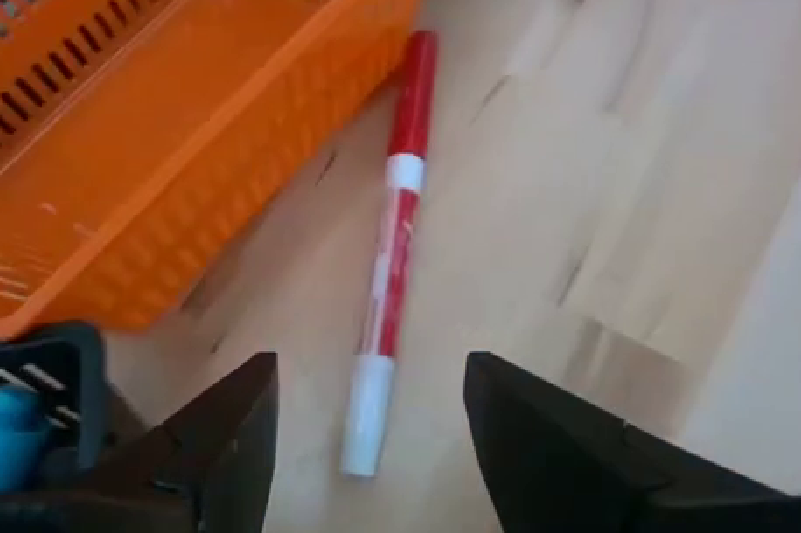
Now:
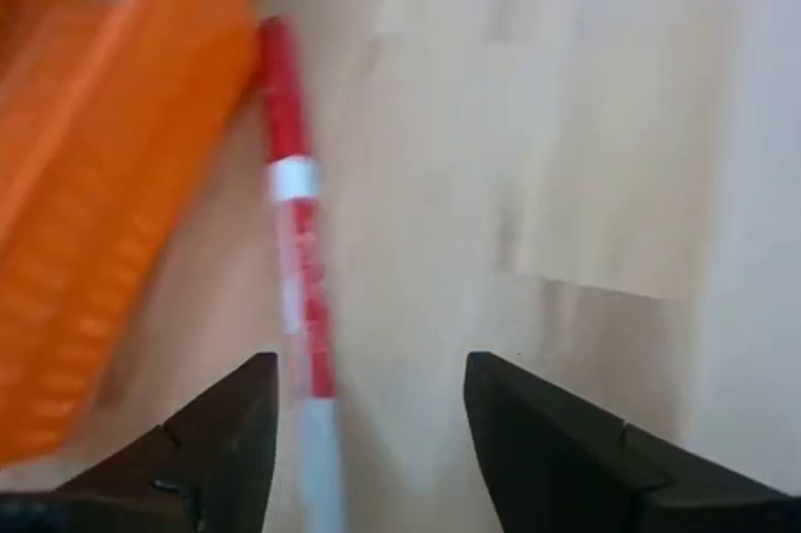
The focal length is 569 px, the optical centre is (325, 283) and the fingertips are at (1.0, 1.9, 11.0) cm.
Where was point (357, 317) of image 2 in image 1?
[424, 300]
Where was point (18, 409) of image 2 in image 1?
[135, 291]
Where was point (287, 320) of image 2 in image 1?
[375, 286]
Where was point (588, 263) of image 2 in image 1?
[629, 316]
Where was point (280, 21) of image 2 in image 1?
[430, 37]
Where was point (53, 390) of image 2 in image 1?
[164, 282]
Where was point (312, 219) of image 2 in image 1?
[413, 211]
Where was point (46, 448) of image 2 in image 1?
[137, 329]
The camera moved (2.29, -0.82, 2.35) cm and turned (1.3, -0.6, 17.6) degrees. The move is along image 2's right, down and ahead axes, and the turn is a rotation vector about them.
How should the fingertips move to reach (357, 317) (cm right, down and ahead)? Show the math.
In image 1: (424, 300)
Lens distortion: small
Corrected for the turn = (424, 300) rotated by (-1.3, 0.6, -17.6) degrees = (433, 281)
Shift in x = 433 - 357 = 76 px
Pixels from centre = 433 - 325 = 108 px
Depth = (focal length * move right - pixels from centre * move ahead) / shift = (569 * 2.29 - 108 * 2.35) / 76 = (1303.01 - 253.8) / 76 = 1049.21 / 76 = 13.8 cm
Right of the camera = (x - centre x) * depth / focal length = (357 - 325) * 13.8 / 569 = 0.8 cm
Down from the camera = (y - centre y) * depth / focal length = (317 - 283) * 13.8 / 569 = 0.8 cm
From the fingertips = (right, down, depth) - fingertips = (0.8, 0.8, 13.8) - (1.0, 1.9, 11.0) = (-0.2, -1.1, 2.8) cm
Between the fingers? no
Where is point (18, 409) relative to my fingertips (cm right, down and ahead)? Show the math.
In image 1: (135, 291)
Lens distortion: small
Corrected for the turn = (135, 291) rotated by (-1.3, 0.6, -17.6) degrees = (154, 360)
Shift in x = 154 - 18 = 136 px
Pixels from centre = 154 - 325 = -171 px
Depth = (focal length * move right - pixels from centre * move ahead) / shift = (569 * 2.29 - (-171) * 2.35) / 136 = (1303.01 - (-401.85)) / 136 = 1704.86 / 136 = 12.5 cm
Right of the camera = (x - centre x) * depth / focal length = (18 - 325) * 12.5 / 569 = -6.7 cm
Down from the camera = (y - centre y) * depth / focal length = (409 - 283) * 12.5 / 569 = 2.8 cm
From the fingertips = (right, down, depth) - fingertips = (-6.7, 2.8, 12.5) - (1.0, 1.9, 11.0) = (-7.7, 0.9, 1.5) cm
Between the fingers? no
